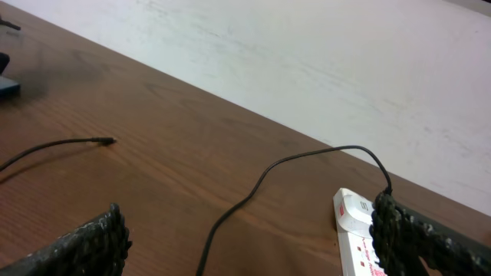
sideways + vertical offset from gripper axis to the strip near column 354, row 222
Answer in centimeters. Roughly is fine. Go 14cm right and 17cm down.
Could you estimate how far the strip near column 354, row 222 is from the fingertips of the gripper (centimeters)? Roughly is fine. Looks like 28cm.
